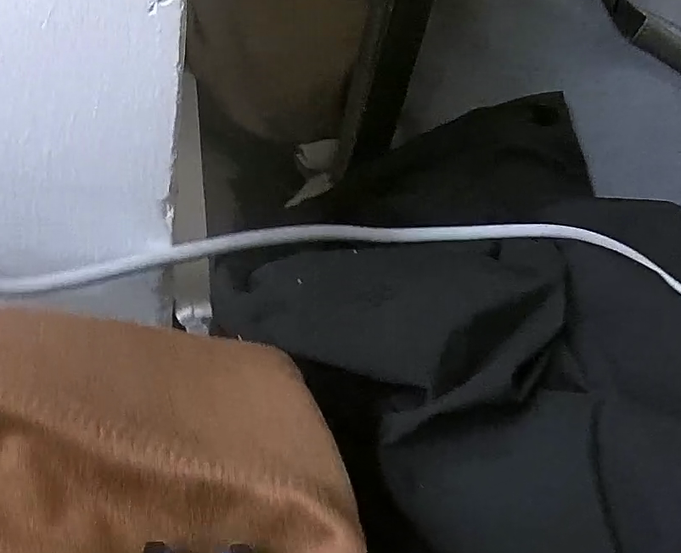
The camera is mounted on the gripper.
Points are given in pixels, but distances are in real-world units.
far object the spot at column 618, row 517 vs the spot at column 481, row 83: the spot at column 481, row 83
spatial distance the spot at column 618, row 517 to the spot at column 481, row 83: 248 mm
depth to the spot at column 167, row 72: 174 mm
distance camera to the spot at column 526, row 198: 322 mm
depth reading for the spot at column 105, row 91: 172 mm
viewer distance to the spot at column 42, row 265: 207 mm
